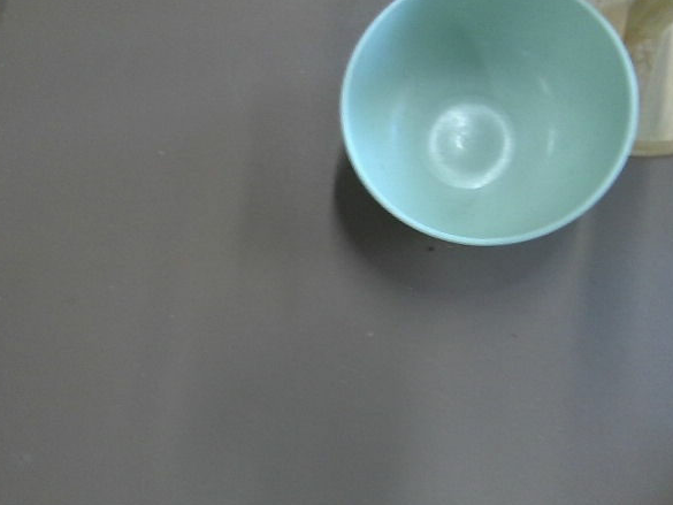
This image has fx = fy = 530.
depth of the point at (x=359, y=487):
0.285 meters
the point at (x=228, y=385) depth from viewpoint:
0.300 meters
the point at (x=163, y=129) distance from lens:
0.324 meters
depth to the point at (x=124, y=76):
0.331 meters
